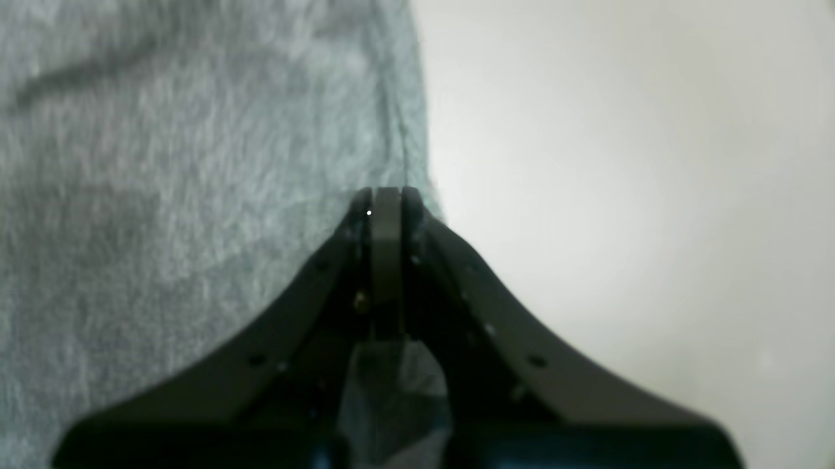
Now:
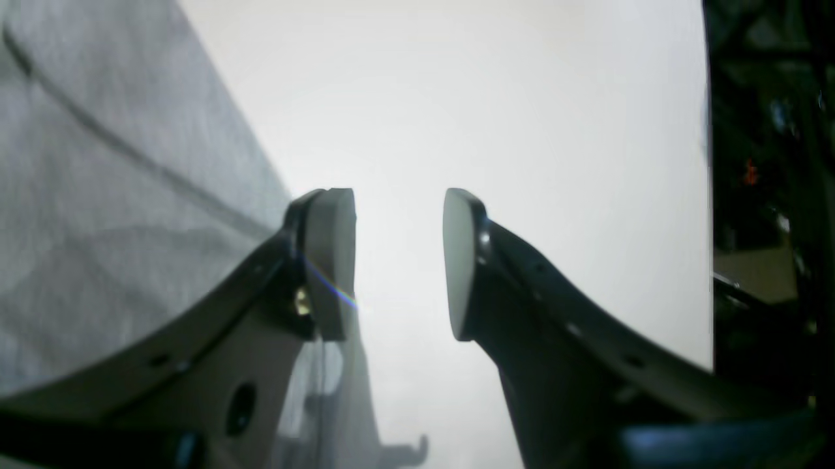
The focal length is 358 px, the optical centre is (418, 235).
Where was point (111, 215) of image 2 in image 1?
[53, 128]
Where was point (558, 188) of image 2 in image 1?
out of view
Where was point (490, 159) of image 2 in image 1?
out of view
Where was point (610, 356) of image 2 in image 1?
on the gripper
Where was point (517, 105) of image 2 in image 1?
out of view
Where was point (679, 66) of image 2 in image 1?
out of view
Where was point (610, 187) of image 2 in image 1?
out of view
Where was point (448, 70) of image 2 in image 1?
out of view
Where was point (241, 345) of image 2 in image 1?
on the gripper
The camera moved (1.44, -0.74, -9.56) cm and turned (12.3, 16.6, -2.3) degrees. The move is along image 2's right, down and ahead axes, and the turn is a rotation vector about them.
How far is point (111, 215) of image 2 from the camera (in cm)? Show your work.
Match in image 1: (53, 128)
Lens distortion: small
Corrected for the turn = (53, 128) rotated by (-12.3, -16.6, 2.3) degrees = (-213, 155)
Shift in x = -213 - 111 = -324 px
Pixels from centre = -213 - 418 = -631 px
Depth = (focal length × move right - pixels from centre × move ahead) / shift = (358 × 1.44 - (-631) × (-9.56)) / (-324) = (515.52 - 6032.36) / (-324) = -5516.84 / (-324) = 17.0 cm
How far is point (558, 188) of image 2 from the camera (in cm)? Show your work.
Match in image 1: out of view, so can't triangulate
Estimated depth ≈ 28.6 cm
